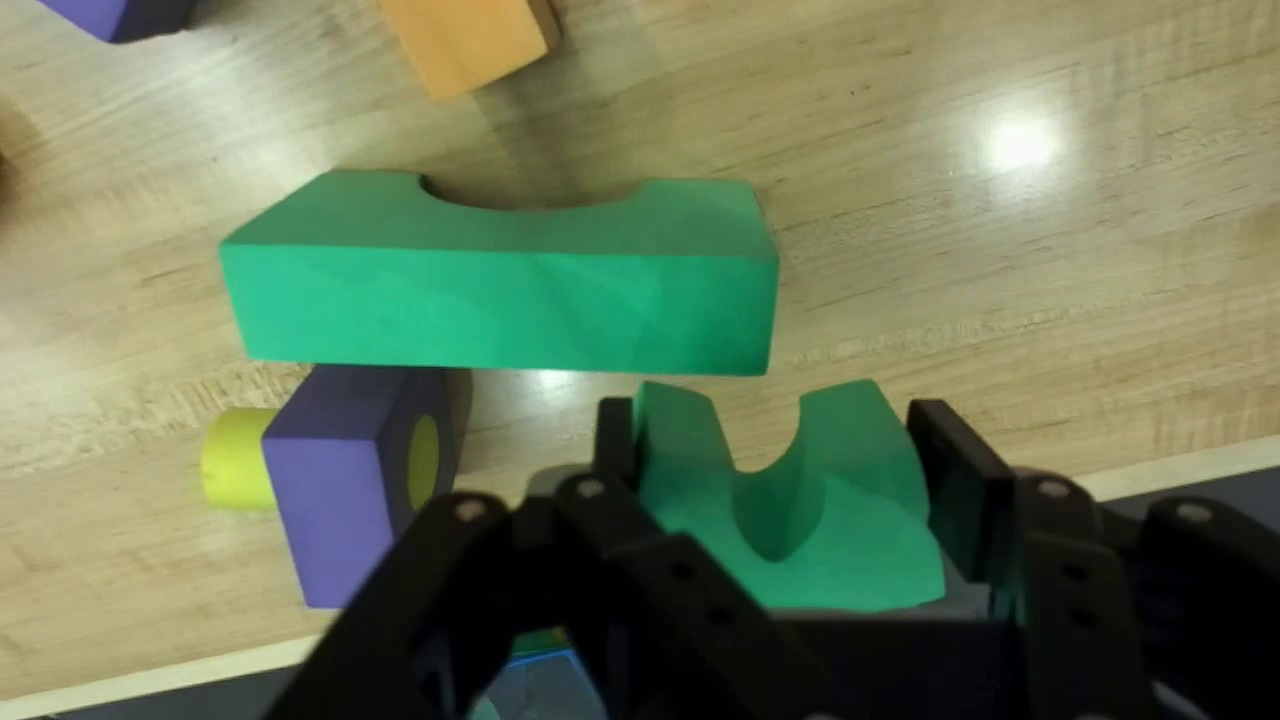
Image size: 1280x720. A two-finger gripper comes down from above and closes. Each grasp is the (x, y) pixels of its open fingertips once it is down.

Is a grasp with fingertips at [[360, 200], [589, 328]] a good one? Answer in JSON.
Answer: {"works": false, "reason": "too_narrow"}

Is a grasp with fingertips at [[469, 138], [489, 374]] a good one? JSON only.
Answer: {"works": true}

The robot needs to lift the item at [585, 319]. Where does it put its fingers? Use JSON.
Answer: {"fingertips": [[422, 137], [579, 375]]}

